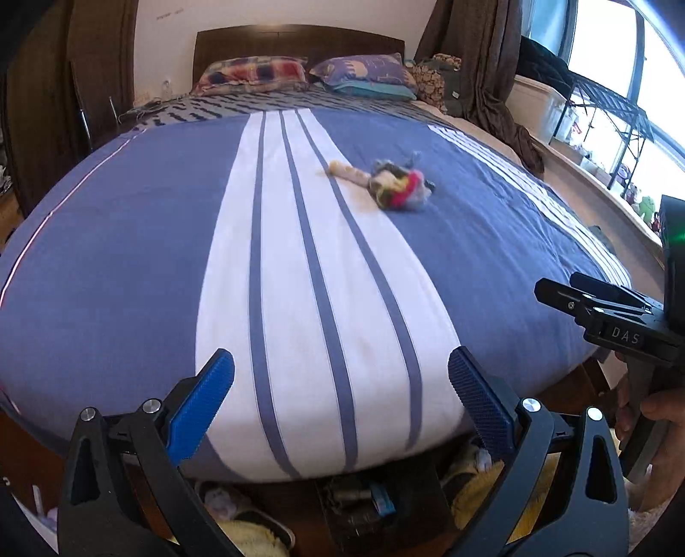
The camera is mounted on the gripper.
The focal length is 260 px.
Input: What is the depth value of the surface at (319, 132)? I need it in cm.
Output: About 56.3 cm.
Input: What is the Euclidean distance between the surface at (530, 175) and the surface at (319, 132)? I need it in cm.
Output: About 71.5 cm.
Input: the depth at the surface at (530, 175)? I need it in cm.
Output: About 69.5 cm.
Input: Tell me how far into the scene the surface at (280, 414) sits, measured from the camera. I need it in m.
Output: About 0.153 m.
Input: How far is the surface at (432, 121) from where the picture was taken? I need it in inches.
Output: About 40.4 in.
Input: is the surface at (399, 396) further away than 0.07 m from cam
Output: Yes.
